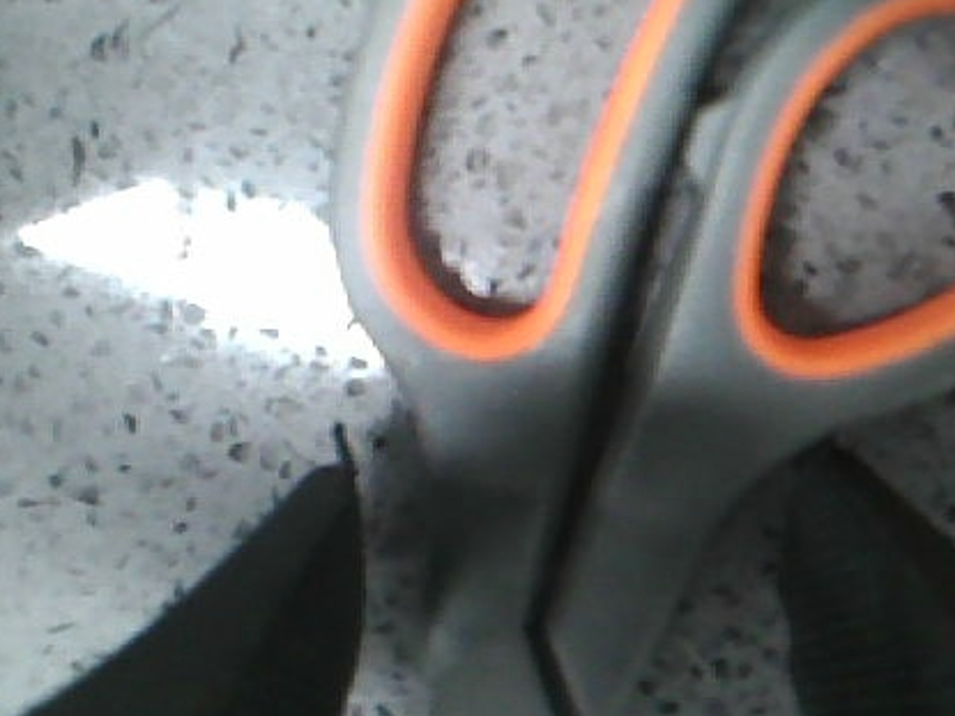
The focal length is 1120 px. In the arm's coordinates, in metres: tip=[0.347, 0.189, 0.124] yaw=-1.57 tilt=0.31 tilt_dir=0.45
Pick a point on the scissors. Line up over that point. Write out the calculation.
Scissors: at (564, 562)
Where the gripper would land: (590, 534)
Offset right in the image ≈ -0.003 m
Offset up in the image ≈ -0.003 m
Image right, in the arm's axes = (cos(yaw), sin(yaw)) = (cos(-1.57), sin(-1.57)) = (0.001, -1.000)
Image up, in the arm's axes = (-sin(yaw), cos(yaw)) = (1.000, 0.001)
Move = offset right × image right + offset up × image up = -0.003 × (0.001, -1.000) + (-0.003) × (1.000, 0.001) = (-0.003, 0.003) m
Goal = tip + move = (0.347, 0.189) + (-0.003, 0.003) = (0.344, 0.192) m
Distance to move = √((-0.003)² + 0.003²) = 0.004 m
Lined up before moving (within 0.02 m)? 0.004 < 0.02, so yes
